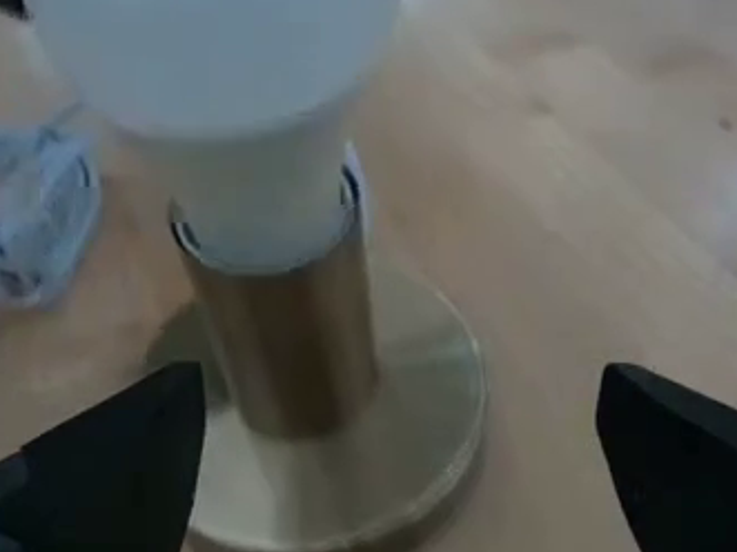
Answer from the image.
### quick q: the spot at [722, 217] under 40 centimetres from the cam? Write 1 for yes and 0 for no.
1

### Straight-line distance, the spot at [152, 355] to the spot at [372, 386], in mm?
Looks like 75 millimetres.

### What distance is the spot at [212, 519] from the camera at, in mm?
Depth: 185 millimetres.

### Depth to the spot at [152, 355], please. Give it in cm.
About 22.9 centimetres from the camera.

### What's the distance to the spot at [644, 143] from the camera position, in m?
Estimated at 0.288 metres.

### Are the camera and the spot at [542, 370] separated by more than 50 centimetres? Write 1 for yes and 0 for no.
0

